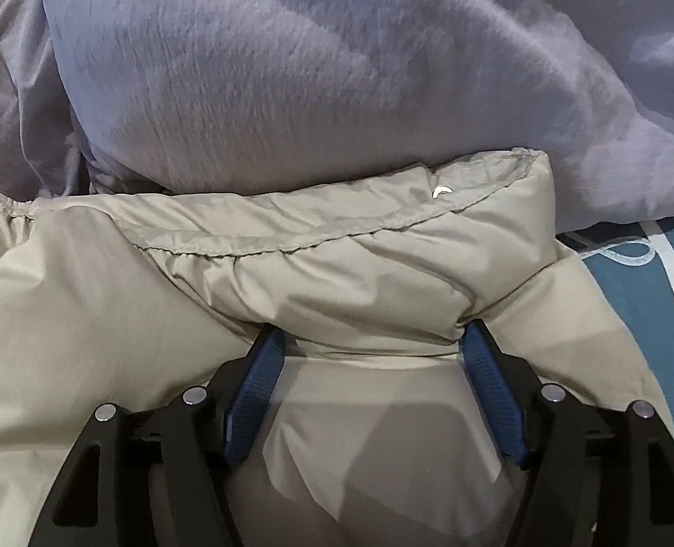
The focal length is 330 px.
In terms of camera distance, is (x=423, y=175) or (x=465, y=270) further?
(x=423, y=175)

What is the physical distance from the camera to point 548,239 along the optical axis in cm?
10.5

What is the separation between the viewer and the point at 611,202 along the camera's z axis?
0.15 meters

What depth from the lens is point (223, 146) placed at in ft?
0.43

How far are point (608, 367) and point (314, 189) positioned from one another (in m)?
0.13

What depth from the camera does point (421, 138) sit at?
0.401 ft

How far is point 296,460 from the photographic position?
0.287 ft

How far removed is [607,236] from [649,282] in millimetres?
50

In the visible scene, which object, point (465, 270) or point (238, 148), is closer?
point (465, 270)

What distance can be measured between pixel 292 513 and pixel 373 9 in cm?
15.4

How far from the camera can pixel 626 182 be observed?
14.0cm

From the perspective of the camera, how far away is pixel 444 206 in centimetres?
10.1

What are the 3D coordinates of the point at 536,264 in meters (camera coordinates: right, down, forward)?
(0.071, -0.002, 0.105)

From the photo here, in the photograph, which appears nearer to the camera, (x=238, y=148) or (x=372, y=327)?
(x=372, y=327)

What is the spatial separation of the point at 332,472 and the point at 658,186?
247 mm

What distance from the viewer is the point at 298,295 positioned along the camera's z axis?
0.342ft

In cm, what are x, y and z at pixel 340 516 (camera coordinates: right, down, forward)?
(-0.1, 6.8, 7.5)

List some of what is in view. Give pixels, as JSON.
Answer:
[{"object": "small metal snap", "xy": [442, 190]}]
